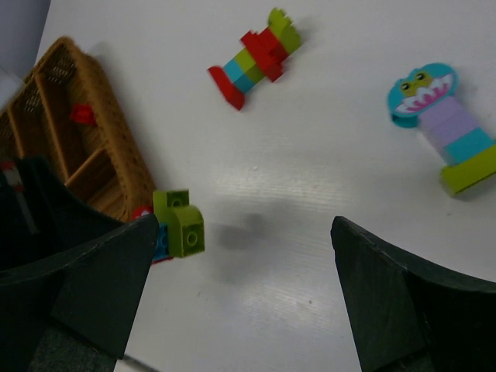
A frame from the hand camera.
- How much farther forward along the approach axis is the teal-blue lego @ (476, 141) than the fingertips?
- The teal-blue lego @ (476, 141): 11.1 centimeters.
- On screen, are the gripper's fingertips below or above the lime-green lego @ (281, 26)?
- The gripper's fingertips appear below the lime-green lego @ (281, 26) in the photo.
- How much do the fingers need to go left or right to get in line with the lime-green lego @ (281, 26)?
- Something like 3.5 centimeters right.
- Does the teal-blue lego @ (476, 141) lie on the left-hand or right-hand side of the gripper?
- Pretty sure it's right.
